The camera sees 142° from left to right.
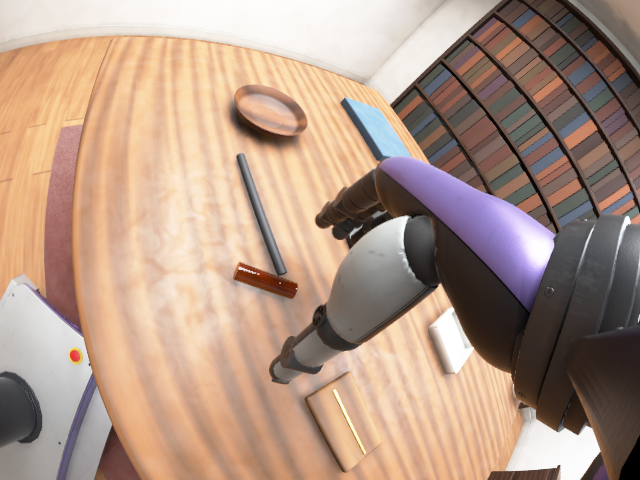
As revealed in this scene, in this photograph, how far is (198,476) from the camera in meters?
0.192

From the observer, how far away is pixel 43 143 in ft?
2.318

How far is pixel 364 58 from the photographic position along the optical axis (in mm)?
2771

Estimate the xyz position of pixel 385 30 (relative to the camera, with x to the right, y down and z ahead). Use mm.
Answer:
(808, -2584, 2377)

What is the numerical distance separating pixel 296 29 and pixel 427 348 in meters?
2.950

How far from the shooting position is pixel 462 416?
46.4 centimetres

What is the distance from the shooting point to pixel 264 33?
199.0cm

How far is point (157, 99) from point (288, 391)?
573 millimetres

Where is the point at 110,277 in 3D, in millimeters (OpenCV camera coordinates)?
(-263, 47, 247)

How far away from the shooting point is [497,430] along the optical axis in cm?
51.7

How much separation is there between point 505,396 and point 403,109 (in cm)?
267.0

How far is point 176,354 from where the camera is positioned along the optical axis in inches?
10.15

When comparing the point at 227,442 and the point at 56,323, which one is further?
the point at 56,323

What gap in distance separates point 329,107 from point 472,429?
3.322ft

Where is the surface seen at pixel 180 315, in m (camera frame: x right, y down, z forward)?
(-0.175, 0.095, 0.282)

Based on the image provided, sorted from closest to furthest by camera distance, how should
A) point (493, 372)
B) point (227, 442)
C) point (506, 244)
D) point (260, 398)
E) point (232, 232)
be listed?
point (506, 244) < point (227, 442) < point (260, 398) < point (232, 232) < point (493, 372)

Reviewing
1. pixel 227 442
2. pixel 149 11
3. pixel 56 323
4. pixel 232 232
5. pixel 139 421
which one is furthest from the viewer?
pixel 149 11

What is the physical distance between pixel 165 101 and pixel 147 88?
0.209 ft

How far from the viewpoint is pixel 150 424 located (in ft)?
0.650

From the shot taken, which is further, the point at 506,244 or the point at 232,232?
the point at 232,232

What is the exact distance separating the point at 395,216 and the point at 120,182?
379 mm

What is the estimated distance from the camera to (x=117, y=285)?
0.249 metres

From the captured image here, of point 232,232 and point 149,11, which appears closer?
point 232,232
